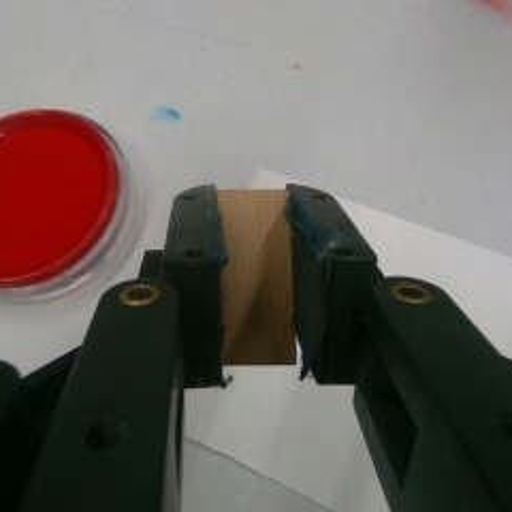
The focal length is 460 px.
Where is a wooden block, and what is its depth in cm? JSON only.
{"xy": [259, 340], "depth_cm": 10.2}
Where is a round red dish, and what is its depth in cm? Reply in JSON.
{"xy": [24, 216], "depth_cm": 17.6}
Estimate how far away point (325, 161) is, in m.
0.186
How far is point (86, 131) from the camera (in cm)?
18.6
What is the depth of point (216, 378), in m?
0.088
